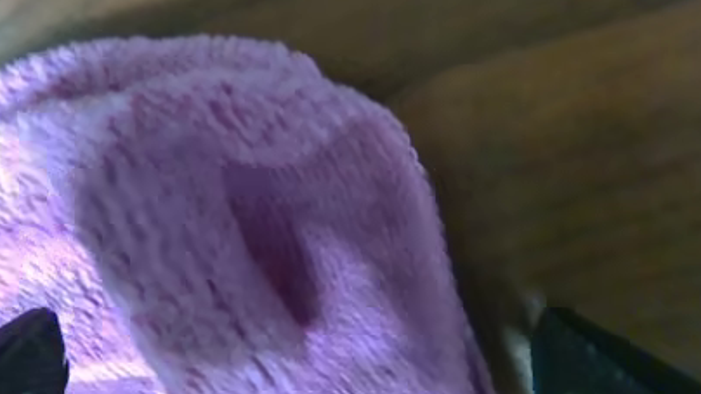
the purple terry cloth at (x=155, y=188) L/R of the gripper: left
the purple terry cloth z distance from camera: 8.5 cm
